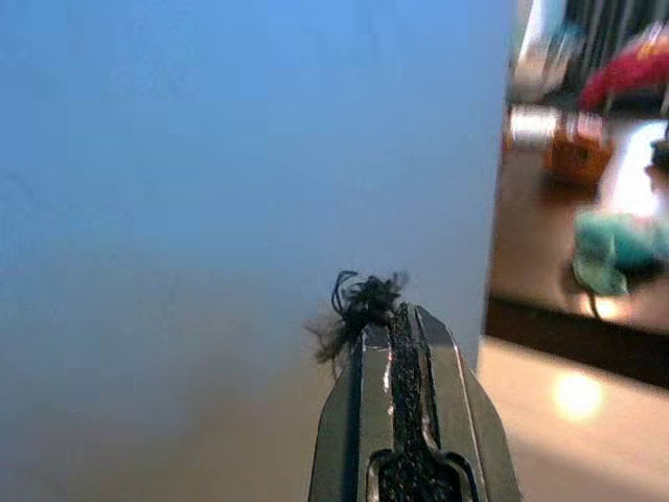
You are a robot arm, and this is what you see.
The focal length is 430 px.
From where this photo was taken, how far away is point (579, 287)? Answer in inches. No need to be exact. 15 inches
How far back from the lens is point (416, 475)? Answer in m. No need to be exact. 0.06 meters
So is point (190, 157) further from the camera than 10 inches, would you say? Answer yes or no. no
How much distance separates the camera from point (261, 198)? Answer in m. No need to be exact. 0.15 meters
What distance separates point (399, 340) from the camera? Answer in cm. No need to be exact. 9 centimeters
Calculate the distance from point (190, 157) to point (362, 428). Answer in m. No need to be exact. 0.10 meters
